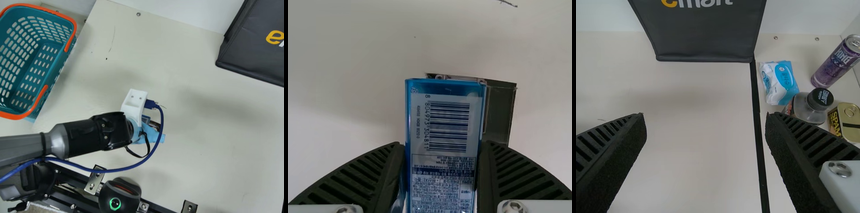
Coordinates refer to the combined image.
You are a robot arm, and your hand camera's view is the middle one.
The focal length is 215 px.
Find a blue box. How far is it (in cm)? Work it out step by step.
Location: (445, 151)
Opposite edges: (405, 148), (477, 151)
Apparent span = √((477 − 405)² + (151 − 148)²) = 72 px
Actual span ≈ 3.8 cm
Depth = focal length × actual span / apparent span = 215 × 3.8 / 72 = 11.3 cm
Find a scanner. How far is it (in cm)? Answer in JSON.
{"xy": [499, 112], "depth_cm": 16.7}
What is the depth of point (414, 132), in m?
0.110
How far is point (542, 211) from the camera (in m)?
0.066
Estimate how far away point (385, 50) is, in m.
0.150
